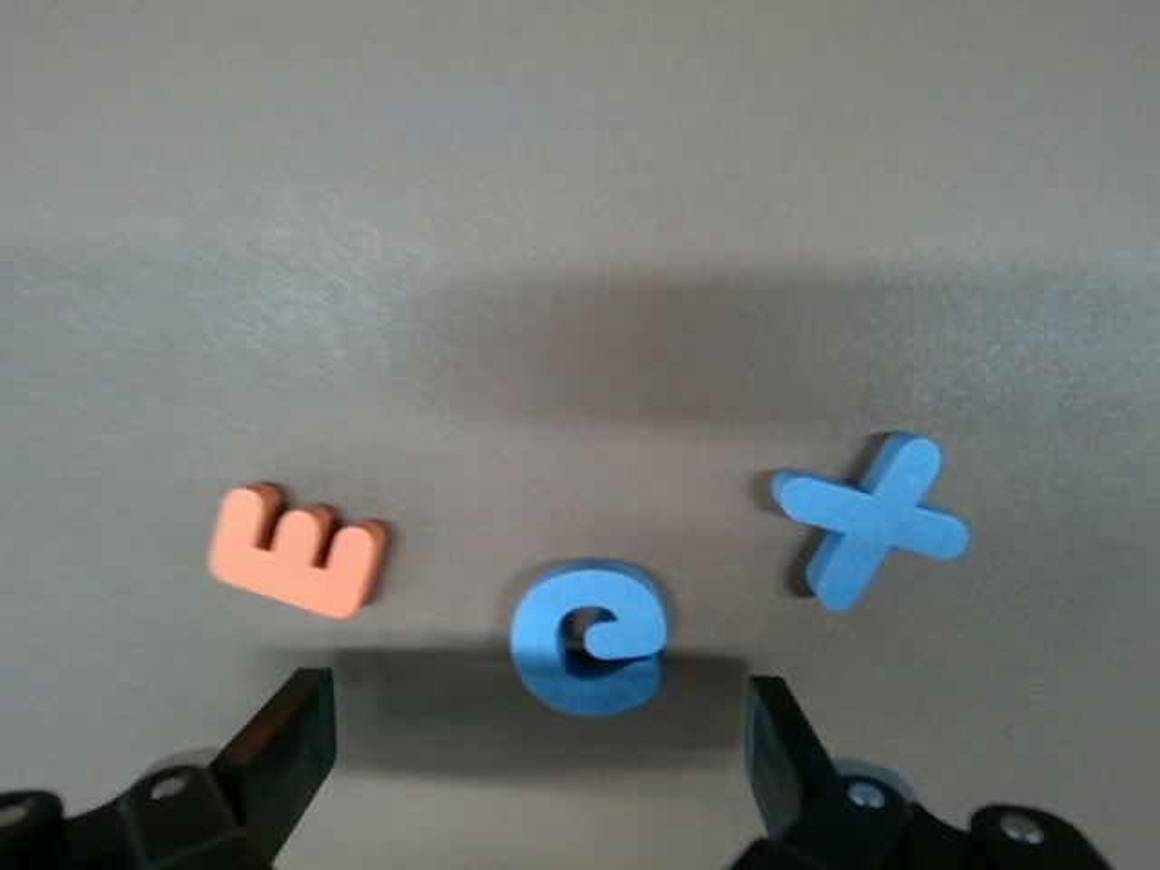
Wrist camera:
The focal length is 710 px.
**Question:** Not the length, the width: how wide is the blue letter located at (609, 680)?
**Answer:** 0.032 m

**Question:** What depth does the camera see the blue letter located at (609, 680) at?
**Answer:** 0.146 m

